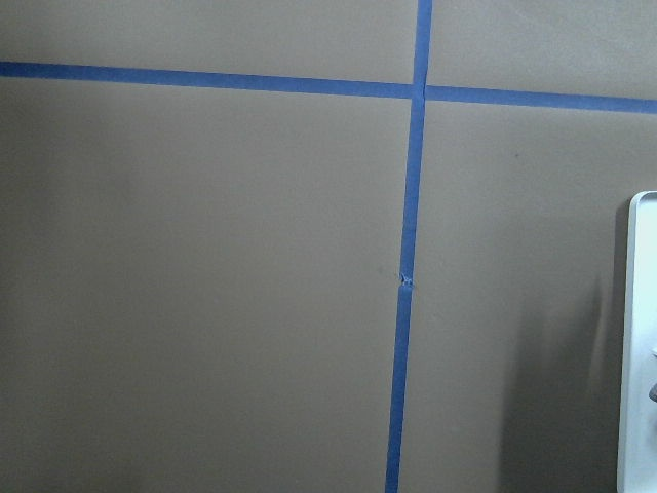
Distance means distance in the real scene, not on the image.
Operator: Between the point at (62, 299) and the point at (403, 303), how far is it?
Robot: ~9.7 in
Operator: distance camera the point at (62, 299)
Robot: That's 13.5 in.
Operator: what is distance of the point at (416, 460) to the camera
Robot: It's roughly 14.2 in from the lens.
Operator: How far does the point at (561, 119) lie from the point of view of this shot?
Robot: It's 13.3 in away.
